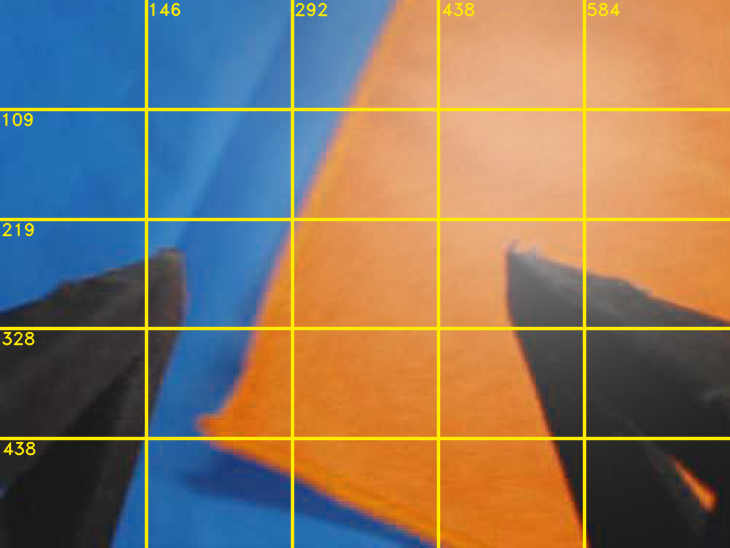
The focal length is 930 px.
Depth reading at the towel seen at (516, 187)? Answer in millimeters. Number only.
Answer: 305
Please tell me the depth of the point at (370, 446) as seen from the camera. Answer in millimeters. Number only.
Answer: 267
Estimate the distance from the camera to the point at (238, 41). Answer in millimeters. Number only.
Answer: 320
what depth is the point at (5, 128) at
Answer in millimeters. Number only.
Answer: 296
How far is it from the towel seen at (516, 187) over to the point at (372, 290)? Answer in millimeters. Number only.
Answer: 61
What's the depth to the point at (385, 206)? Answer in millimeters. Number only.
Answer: 298
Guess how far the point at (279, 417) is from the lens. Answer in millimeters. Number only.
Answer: 268
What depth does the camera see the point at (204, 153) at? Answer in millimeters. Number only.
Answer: 300
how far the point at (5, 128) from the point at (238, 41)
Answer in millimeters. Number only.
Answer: 85
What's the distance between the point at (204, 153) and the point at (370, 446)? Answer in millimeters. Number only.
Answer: 109
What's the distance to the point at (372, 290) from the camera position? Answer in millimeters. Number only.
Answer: 287
